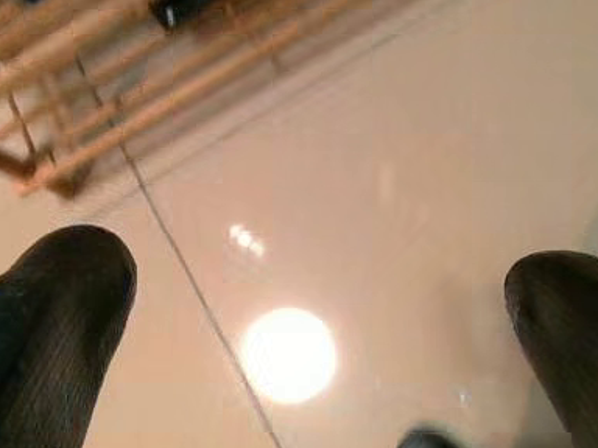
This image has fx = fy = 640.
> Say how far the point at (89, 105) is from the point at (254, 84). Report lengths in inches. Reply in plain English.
The vector from the point at (89, 105) to the point at (254, 84) has a length of 7.7 in.
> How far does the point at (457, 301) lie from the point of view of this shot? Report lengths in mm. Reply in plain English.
The distance between the lens and the point at (457, 301) is 678 mm.
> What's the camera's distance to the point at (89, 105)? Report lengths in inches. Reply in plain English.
In camera coordinates, the point at (89, 105) has a depth of 29.0 in.
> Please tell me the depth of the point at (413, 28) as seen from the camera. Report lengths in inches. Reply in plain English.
In this image, the depth of the point at (413, 28) is roughly 28.6 in.
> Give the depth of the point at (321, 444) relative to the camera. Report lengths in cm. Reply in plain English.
The camera is separated from the point at (321, 444) by 66.9 cm.
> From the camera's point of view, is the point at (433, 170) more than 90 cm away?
No.
